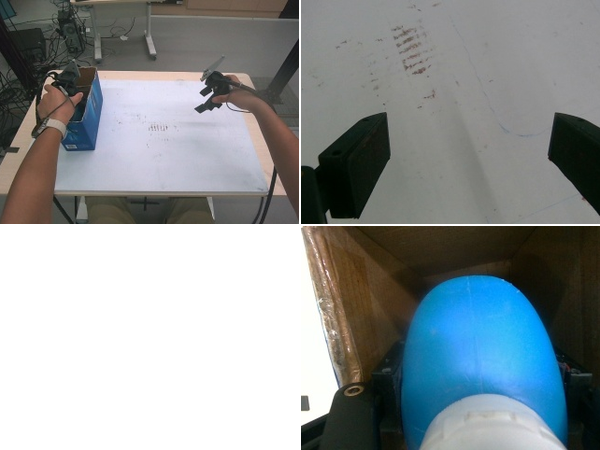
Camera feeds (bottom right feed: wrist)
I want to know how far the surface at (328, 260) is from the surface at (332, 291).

10 mm

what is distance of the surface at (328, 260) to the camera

65 mm

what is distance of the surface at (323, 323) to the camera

65 mm

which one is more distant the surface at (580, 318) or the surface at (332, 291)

the surface at (580, 318)

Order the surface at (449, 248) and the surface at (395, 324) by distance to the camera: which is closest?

the surface at (395, 324)

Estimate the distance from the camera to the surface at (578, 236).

83 mm

